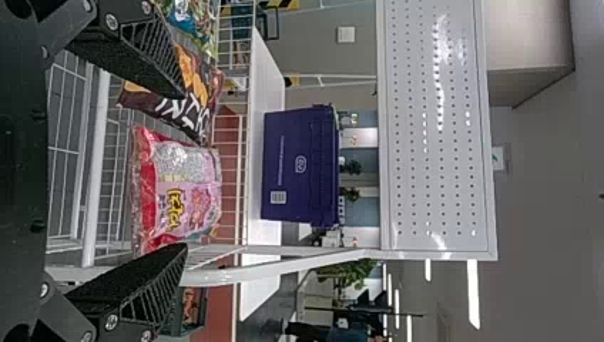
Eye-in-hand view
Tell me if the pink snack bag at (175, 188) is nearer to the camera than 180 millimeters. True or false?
False

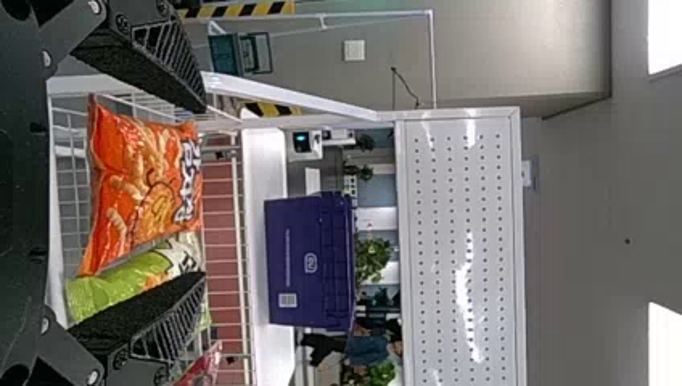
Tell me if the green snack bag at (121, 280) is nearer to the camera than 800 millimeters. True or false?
True

